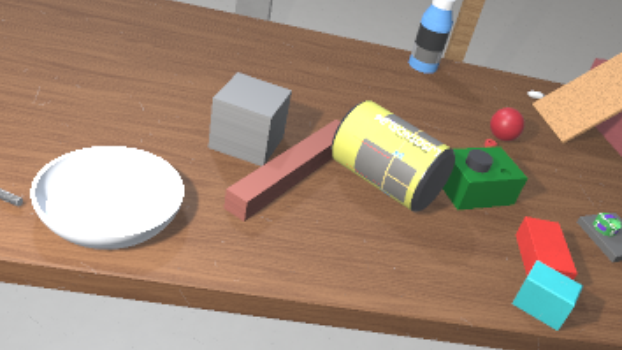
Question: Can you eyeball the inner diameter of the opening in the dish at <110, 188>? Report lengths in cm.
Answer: 11.2

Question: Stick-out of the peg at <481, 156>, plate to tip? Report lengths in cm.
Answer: 1.1

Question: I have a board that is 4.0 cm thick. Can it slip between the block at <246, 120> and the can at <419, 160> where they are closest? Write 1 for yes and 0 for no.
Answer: 1

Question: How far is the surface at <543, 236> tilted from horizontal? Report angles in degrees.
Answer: 0

